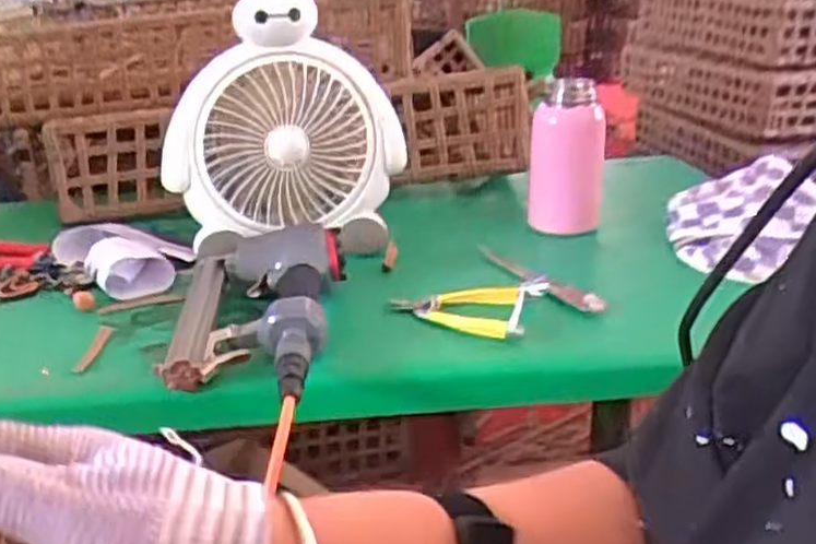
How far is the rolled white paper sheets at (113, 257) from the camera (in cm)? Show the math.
Endpoints: (53, 239), (174, 283)
True size ~ 14.2 cm
Size in pixels = sqrt((174 - 53)**2 + (283 - 239)**2) = 129 px
Focal length ~ 840 px
Distance from the camera = focal length * true size / size in pixels = 840 * 14.2 / 129 = 92.5 cm
